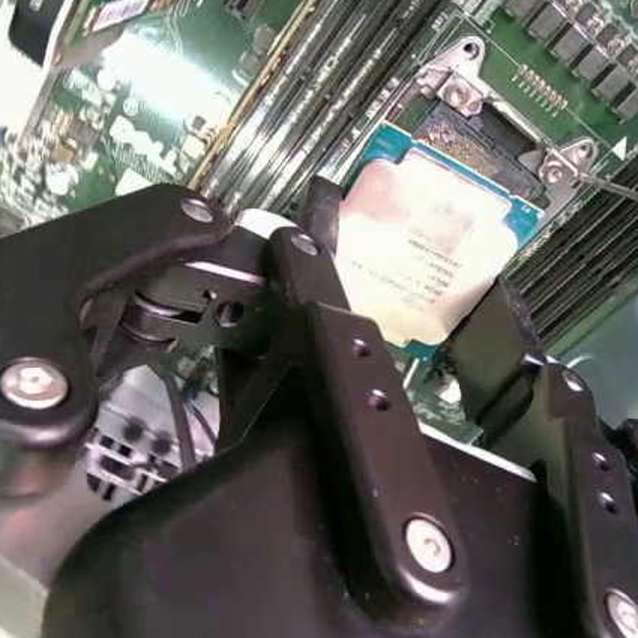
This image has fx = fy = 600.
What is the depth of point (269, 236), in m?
0.120
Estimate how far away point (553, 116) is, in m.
0.208
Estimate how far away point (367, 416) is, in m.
0.074
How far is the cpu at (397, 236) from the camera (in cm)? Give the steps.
Real size ≈ 4.2 cm
Endpoints: (341, 204), (487, 287)
Apparent size = sqrt((487 - 341)^2 + (287 - 204)^2) = 168 px
Depth = focal length * real size / apparent size = 600 * 4.2 / 168 = 15.0 cm
